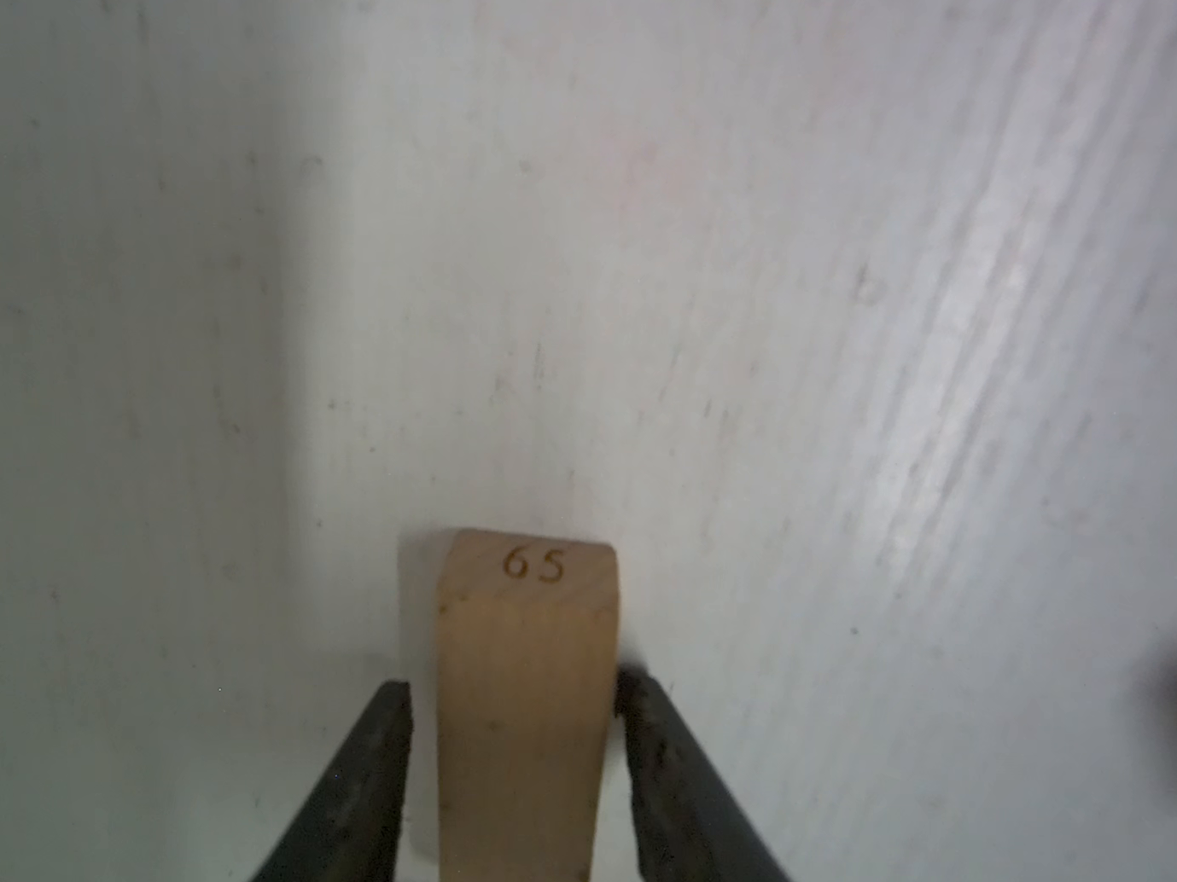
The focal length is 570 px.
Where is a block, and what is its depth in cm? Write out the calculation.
Pixel: (528, 592)
Opposite edges: (437, 716), (611, 716)
Span in pixels = 611 - 437 = 174 px
Real span ≈ 2.5 cm
Distance = focal length * real span / span in pixels = 570 * 2.5 / 174 = 8.2 cm
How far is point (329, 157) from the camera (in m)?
0.072
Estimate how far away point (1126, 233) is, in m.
0.062
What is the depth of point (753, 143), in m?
0.065
